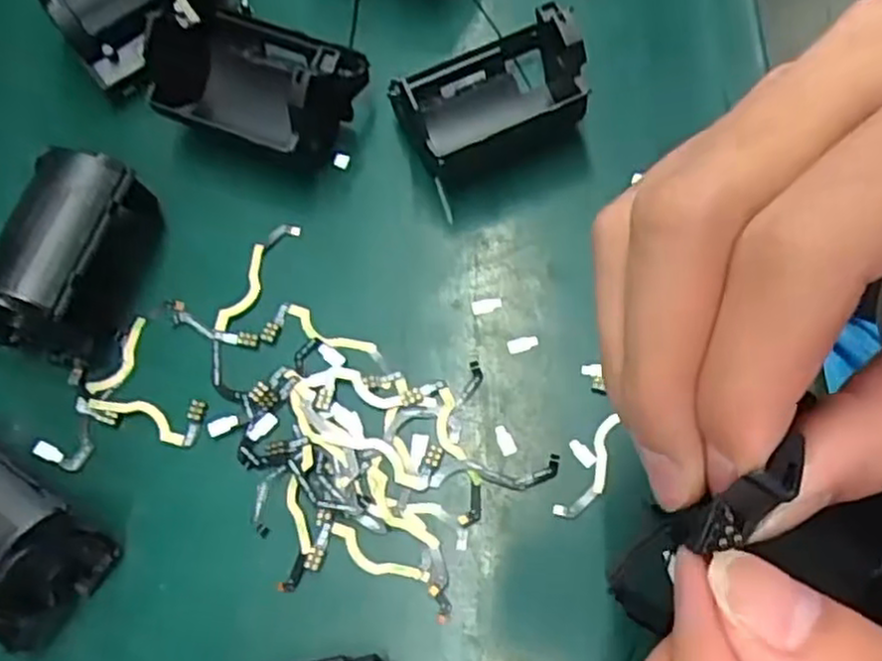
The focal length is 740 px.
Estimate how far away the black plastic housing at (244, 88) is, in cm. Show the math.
Edge pixels: (146, 44), (352, 116)
Real size ≈ 8.6 cm
Size in pixels = sqrt((352 - 146)^2 + (116 - 44)^2) = 218 px
Distance from the camera = focal length * real size / size in pixels = 740 * 8.6 / 218 = 29.2 cm
